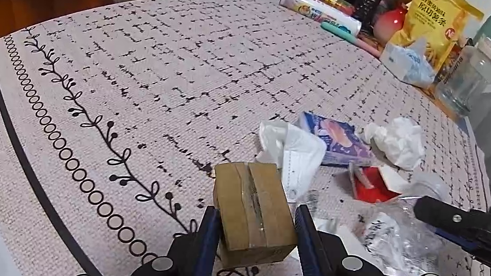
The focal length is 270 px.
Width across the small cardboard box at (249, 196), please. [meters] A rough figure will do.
Roughly 0.03 m.
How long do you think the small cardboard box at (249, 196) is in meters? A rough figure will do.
It's about 0.05 m long.
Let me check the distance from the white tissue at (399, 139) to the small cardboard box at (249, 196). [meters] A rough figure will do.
About 0.22 m apart.
